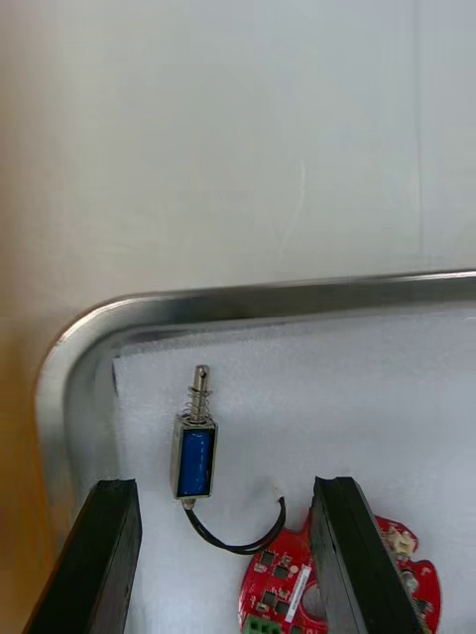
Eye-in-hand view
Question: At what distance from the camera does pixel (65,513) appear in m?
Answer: Roughly 0.135 metres.

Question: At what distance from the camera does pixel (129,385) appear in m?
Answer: Roughly 0.161 metres.

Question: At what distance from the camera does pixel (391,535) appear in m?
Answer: Roughly 0.172 metres.

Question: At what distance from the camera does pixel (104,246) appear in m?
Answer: Roughly 0.158 metres.

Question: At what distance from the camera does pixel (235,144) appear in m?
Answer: Roughly 0.162 metres.

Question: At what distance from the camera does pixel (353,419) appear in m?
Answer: Roughly 0.178 metres.

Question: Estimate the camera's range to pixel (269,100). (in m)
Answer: Somewhere near 0.162 metres.

